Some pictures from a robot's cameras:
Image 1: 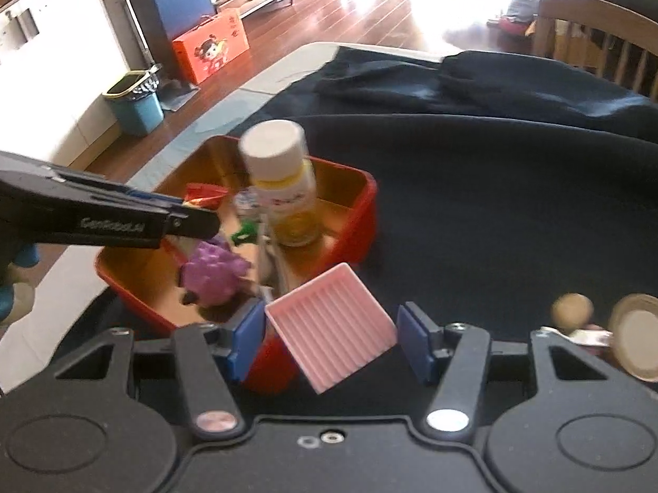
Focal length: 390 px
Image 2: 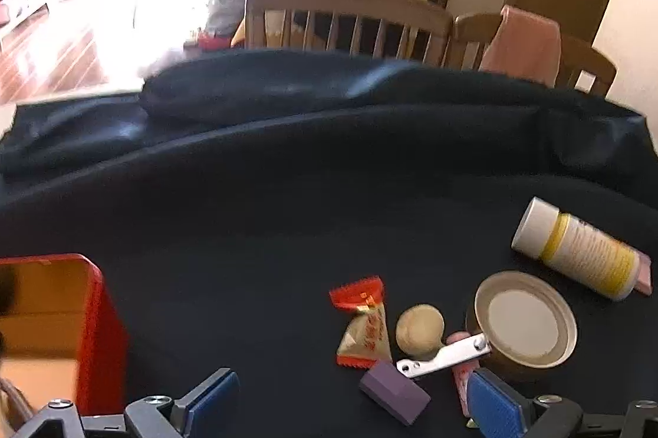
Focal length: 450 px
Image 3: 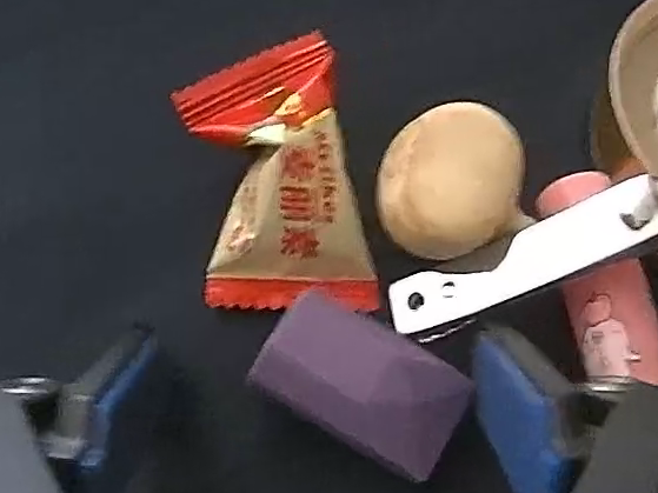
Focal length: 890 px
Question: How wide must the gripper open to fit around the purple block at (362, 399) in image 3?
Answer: 2.2 cm

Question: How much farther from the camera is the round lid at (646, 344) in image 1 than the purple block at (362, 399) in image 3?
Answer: 7.1 cm

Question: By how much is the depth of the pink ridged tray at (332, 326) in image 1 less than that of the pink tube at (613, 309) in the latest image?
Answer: 2.5 cm

